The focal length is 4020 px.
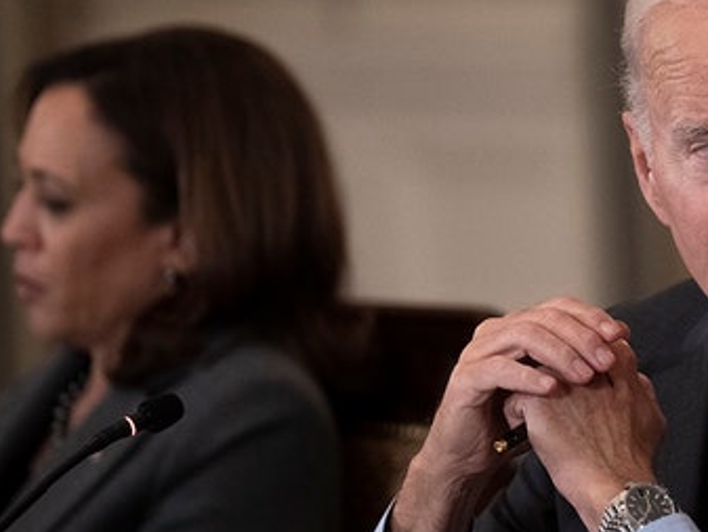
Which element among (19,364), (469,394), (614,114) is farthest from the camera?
(19,364)

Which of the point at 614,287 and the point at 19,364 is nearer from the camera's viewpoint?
the point at 614,287

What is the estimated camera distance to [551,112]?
360 inches

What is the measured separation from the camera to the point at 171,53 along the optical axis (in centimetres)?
670

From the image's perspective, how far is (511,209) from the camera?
9416 mm

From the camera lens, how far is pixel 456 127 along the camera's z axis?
31.1ft

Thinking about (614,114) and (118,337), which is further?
(614,114)

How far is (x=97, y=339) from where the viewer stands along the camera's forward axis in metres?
6.76

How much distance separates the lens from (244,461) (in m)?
6.12

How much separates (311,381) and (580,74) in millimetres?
2824

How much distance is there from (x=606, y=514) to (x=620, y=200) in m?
4.78

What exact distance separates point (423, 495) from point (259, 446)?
1.65 metres

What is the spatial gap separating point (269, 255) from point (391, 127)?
10.2ft

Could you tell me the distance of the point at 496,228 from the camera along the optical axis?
31.1 feet

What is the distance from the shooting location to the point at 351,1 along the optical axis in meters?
9.67

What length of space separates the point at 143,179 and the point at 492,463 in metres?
2.24

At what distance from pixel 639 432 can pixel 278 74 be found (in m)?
2.50

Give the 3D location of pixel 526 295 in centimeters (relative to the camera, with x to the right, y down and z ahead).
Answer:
(41, 7, 947)

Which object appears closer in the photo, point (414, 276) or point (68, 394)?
point (68, 394)

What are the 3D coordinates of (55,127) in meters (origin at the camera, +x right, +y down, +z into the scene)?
(-0.49, -0.23, 6.67)

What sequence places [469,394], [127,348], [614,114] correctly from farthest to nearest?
[614,114]
[127,348]
[469,394]

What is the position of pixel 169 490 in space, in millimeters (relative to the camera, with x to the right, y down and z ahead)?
(-282, 343, 6129)

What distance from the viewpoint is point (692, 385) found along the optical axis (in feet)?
15.2
